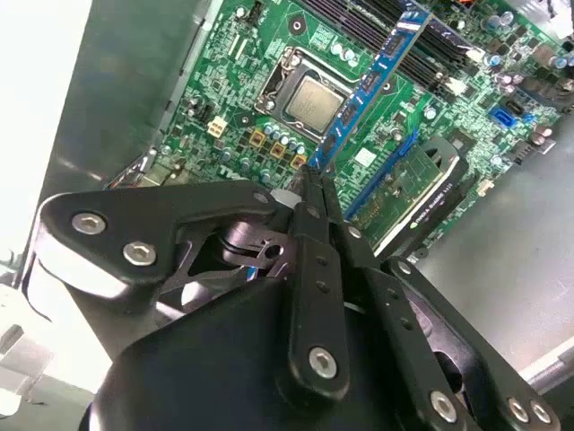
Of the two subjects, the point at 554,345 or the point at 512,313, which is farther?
the point at 512,313

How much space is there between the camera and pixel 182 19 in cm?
20.5

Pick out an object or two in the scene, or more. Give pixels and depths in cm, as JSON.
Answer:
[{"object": "CPU socket", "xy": [309, 100], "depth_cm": 25.6}, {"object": "expansion card", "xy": [408, 192], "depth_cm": 22.9}]

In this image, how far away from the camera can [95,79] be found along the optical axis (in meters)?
0.14

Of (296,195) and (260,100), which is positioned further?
(260,100)

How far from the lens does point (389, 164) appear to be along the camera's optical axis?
0.888 feet

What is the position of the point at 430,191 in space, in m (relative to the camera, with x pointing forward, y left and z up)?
(0.216, -0.088, 0.013)

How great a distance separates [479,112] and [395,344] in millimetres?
236

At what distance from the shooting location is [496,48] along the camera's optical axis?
0.23m

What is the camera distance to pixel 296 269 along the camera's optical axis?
8.8 cm

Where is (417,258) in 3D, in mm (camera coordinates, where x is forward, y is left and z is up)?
(321, -119, -41)

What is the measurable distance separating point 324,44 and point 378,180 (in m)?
0.11

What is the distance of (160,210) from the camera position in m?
0.09

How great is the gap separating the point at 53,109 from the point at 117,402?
12.0 cm

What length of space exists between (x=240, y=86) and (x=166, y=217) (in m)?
0.20

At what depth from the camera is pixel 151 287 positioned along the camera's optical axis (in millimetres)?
71

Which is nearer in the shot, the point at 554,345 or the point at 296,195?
the point at 296,195

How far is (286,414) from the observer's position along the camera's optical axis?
0.06 metres
